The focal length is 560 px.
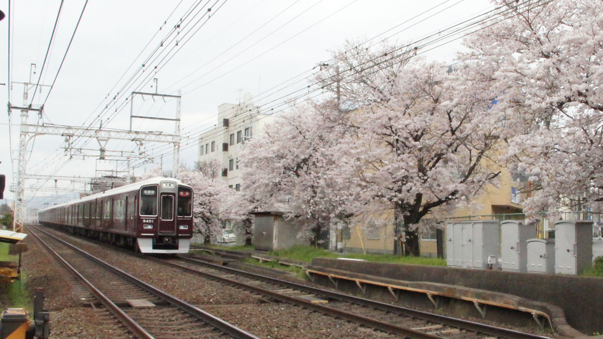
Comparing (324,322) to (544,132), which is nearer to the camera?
(324,322)

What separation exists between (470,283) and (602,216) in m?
7.61

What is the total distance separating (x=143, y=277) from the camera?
47.5 ft

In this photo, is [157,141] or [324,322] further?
[157,141]

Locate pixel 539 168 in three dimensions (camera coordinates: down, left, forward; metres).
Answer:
(-0.02, -4.54, 10.73)

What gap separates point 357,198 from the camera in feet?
61.5

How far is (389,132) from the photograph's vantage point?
17.4 meters

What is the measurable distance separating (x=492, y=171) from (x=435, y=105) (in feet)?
10.4

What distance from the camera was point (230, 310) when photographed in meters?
9.69

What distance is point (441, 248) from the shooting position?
69.5 feet

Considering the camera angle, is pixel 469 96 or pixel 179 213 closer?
pixel 469 96

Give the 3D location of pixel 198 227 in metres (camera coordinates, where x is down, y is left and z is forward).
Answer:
(3.52, 6.27, 34.19)

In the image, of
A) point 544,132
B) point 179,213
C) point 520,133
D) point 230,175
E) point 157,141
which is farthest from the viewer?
point 230,175

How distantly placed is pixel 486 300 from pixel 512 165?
14.7ft

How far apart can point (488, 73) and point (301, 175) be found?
11.4m

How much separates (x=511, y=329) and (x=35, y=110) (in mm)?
16875

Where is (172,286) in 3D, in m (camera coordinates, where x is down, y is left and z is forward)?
(2.68, 2.94, 12.88)

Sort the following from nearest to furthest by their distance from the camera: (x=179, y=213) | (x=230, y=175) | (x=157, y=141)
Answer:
(x=179, y=213) → (x=157, y=141) → (x=230, y=175)

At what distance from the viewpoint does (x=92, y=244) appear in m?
29.4

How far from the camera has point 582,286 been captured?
27.0ft

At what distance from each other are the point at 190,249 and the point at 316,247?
9180 mm

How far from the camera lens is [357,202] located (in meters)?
18.5

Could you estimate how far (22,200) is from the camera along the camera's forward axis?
3438 centimetres
